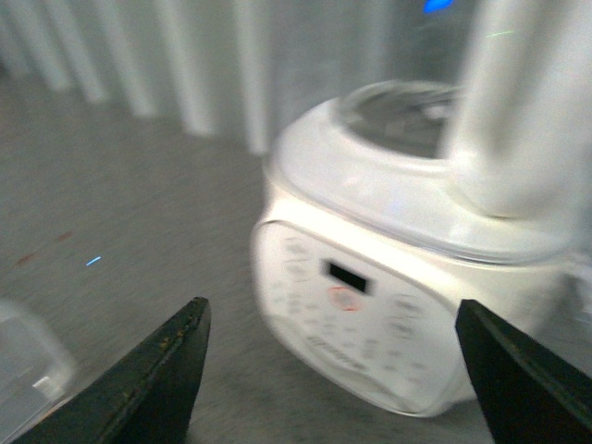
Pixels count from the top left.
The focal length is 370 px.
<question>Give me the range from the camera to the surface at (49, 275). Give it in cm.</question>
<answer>Roughly 40.2cm from the viewpoint.</answer>
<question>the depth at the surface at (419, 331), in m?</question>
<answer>Roughly 0.204m from the viewpoint.</answer>
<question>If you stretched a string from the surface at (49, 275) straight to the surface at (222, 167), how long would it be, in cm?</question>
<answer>Looks like 25.9cm.</answer>
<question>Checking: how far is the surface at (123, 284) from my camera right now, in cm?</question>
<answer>Around 38.4cm.</answer>
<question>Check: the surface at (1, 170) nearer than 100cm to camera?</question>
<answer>yes</answer>
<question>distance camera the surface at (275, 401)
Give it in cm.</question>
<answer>28.1cm.</answer>
